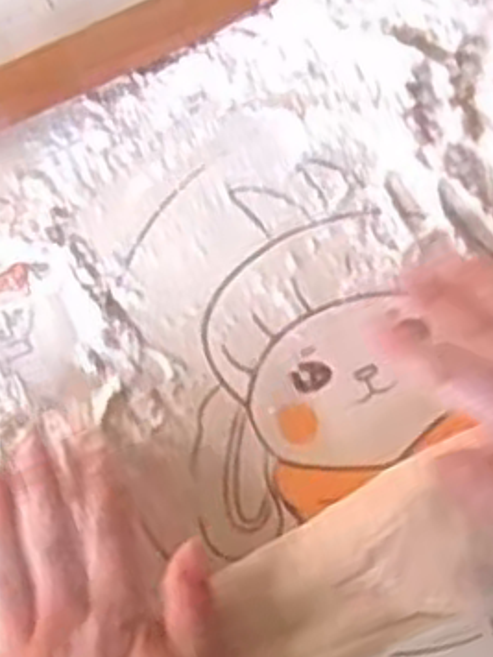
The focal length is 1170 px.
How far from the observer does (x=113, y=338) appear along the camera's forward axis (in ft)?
1.619

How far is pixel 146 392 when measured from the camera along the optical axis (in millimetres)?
489

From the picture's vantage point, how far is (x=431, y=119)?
503 mm

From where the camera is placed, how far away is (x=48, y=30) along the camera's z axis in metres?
0.525

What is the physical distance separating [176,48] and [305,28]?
0.190ft

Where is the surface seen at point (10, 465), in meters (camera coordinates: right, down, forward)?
(-0.093, 0.054, 0.465)

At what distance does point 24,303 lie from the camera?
1.627 feet

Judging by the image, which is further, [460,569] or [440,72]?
[440,72]

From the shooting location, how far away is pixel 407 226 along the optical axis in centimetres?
50.1

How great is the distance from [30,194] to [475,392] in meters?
0.207

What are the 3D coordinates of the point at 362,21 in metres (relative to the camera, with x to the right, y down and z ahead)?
(0.051, -0.135, 0.511)

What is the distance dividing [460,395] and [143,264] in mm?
147

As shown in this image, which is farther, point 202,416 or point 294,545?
point 202,416

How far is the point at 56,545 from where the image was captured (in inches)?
17.48

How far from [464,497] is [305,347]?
94 mm

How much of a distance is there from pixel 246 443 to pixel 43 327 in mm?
99

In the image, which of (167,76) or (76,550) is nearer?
(76,550)

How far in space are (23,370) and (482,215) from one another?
0.675 ft

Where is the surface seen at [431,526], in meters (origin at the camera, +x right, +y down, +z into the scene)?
(0.069, 0.074, 0.441)

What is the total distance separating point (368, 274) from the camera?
49.8cm

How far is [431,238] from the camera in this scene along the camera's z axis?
0.499 m
